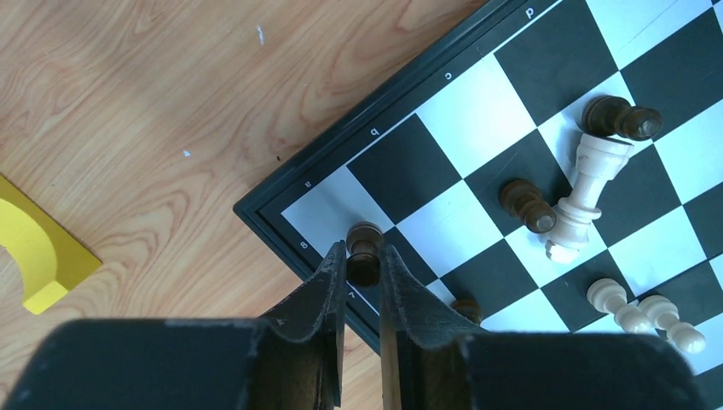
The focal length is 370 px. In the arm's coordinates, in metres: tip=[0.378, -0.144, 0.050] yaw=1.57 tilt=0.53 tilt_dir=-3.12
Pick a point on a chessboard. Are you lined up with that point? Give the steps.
Chessboard: pixel (465, 127)
Where the gripper would land: (365, 237)
Error right in the picture ≈ 0.039 m
Error up in the picture ≈ 0.048 m
Picture right, in the arm's axes = (cos(yaw), sin(yaw)) = (cos(1.57), sin(1.57)) = (0.001, 1.000)
Picture up, in the arm's axes = (-sin(yaw), cos(yaw)) = (-1.000, 0.001)
Move = error right * picture right + error up * picture up = 0.039 * (0.001, 1.000) + 0.048 * (-1.000, 0.001) = (-0.048, 0.039) m
New position = tip + move = (0.378, -0.144) + (-0.048, 0.039) = (0.330, -0.105) m
Length of the move = sqrt((-0.048)^2 + 0.039^2) = 0.062 m
Lined up (within 0.02 m)? 0.062 >= 0.02, so no
